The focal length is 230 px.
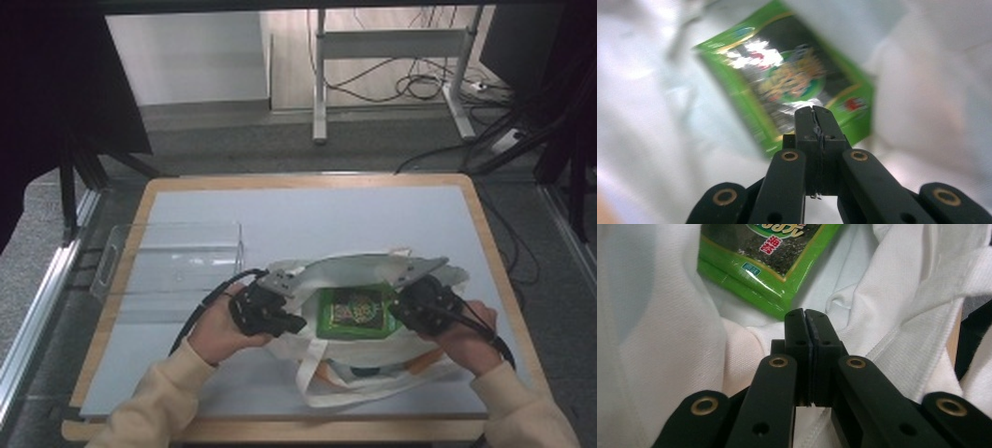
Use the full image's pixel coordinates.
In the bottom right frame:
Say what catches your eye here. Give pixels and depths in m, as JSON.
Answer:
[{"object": "packet", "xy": [776, 251], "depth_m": 0.176}]

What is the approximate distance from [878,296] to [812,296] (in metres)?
0.065

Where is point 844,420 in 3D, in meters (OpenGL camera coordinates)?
(0.016, -0.028, -0.075)

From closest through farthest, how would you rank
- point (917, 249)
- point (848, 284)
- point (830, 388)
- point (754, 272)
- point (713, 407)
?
point (713, 407)
point (830, 388)
point (917, 249)
point (754, 272)
point (848, 284)

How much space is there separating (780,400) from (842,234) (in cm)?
19.9

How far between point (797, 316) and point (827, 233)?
11.3 cm

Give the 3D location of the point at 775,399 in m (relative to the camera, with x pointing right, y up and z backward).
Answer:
(-0.005, -0.017, -0.060)

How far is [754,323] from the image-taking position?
0.177 metres

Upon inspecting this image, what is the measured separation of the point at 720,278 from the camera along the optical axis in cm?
16.9

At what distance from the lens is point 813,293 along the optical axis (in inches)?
7.59

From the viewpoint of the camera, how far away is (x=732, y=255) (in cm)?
16.7

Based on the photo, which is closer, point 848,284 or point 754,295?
point 754,295

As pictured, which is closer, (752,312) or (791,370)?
(791,370)

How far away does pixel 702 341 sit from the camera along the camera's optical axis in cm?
10.4

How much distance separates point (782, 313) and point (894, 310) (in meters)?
0.078

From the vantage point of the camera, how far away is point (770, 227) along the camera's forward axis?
185 mm

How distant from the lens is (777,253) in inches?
6.93

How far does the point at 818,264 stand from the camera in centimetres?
20.3
